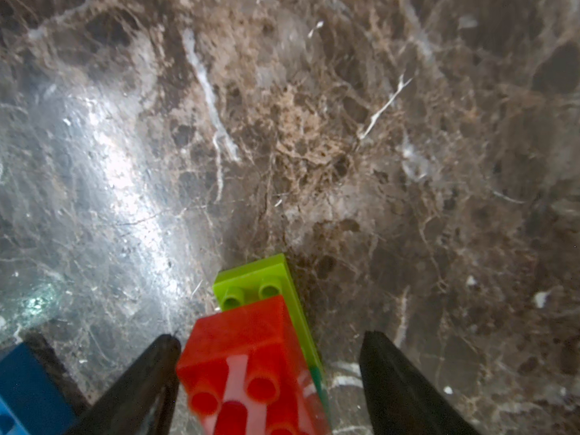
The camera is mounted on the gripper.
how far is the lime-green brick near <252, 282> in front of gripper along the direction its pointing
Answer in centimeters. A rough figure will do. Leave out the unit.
2
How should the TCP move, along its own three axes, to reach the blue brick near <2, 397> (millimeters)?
left: 122; down: 43; forward: 7
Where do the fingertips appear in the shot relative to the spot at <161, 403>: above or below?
above
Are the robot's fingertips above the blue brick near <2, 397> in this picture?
yes
